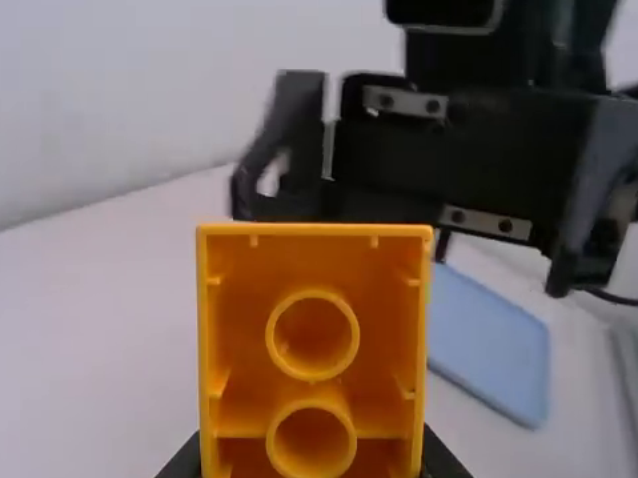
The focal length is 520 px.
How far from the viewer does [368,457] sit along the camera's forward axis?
3.21 inches

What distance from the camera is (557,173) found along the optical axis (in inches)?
7.65

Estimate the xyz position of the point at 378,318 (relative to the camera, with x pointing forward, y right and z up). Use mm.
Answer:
(80, 9, -12)

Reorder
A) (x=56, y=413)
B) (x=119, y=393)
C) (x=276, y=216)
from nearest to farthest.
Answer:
(x=276, y=216), (x=56, y=413), (x=119, y=393)

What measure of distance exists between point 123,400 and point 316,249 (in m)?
0.368

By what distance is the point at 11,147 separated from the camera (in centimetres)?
48.4

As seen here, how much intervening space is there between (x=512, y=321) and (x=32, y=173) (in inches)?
25.50

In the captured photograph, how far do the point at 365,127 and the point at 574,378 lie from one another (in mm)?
628

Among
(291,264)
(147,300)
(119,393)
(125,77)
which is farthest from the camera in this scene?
(125,77)

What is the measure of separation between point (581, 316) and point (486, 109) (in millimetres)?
834

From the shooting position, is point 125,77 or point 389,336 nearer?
point 389,336

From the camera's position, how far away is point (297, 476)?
0.074m

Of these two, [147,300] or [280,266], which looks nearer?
[280,266]

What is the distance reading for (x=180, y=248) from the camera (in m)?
0.598

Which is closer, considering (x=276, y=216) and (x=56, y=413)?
(x=276, y=216)

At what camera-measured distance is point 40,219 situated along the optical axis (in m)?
0.563

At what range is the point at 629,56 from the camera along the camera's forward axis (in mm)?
776

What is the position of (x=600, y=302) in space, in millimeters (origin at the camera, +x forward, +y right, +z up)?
(914, 494, -113)

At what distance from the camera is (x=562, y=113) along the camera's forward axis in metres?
0.187

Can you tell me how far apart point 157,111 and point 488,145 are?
535mm

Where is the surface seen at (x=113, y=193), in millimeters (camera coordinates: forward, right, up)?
(654, -259, 57)

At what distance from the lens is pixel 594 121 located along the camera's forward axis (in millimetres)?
167
